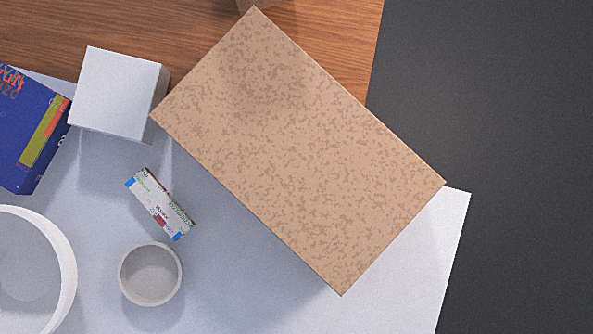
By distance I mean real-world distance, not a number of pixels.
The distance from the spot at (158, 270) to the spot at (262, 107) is 17.8cm.
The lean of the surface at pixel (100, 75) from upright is 90°.
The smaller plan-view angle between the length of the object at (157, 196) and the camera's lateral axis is 49°.
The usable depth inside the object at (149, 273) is 1.2cm.
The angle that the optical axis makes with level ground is 87°.
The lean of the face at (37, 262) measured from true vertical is 90°.
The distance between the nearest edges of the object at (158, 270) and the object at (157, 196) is 0.6cm.
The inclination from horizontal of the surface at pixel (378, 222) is 0°.
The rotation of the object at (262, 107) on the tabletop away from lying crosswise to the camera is 43°.
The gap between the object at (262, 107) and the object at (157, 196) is 3.9cm.
